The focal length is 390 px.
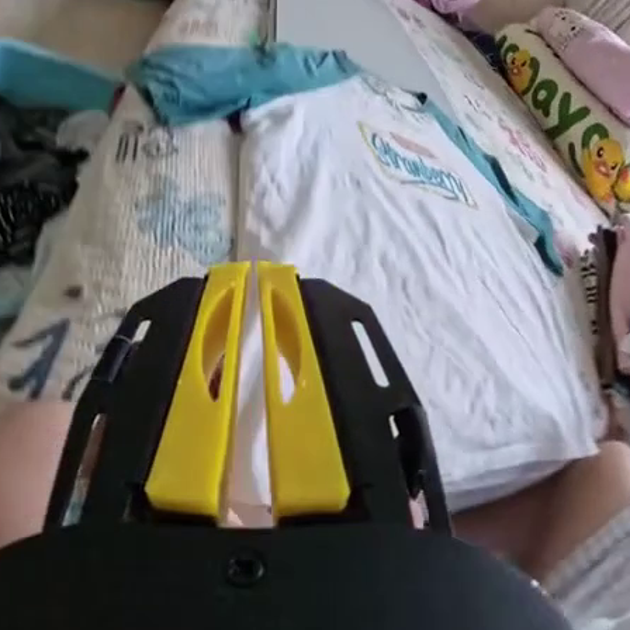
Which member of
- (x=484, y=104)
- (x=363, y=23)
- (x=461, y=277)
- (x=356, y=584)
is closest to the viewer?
(x=356, y=584)

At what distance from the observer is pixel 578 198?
116.2 cm

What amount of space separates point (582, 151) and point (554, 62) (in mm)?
447

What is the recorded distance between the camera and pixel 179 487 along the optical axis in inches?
2.50

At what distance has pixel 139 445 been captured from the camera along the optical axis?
0.068 m

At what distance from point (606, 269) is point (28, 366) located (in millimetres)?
993

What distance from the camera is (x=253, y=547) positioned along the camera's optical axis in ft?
0.174

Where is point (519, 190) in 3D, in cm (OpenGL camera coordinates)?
(45.9, 25.6, -78.9)

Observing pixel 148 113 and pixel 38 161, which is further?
pixel 38 161

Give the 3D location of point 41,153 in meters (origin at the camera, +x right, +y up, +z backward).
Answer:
(-0.513, 0.295, -0.582)

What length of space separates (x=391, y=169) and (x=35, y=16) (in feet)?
4.696

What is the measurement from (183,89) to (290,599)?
18.43 inches

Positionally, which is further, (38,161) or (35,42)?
(35,42)

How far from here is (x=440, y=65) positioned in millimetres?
1033

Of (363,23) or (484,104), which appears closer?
(363,23)

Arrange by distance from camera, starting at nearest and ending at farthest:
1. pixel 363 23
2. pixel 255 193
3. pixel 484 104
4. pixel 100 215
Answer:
1. pixel 100 215
2. pixel 255 193
3. pixel 363 23
4. pixel 484 104

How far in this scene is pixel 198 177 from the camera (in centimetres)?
33.8

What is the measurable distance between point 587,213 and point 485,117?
20.62 inches

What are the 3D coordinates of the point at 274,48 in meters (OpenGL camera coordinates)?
(-0.051, 0.407, -0.516)

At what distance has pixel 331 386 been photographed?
0.085 metres

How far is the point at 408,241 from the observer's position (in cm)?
43.6

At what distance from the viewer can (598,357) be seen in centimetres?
66.9

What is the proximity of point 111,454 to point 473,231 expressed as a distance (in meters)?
0.565
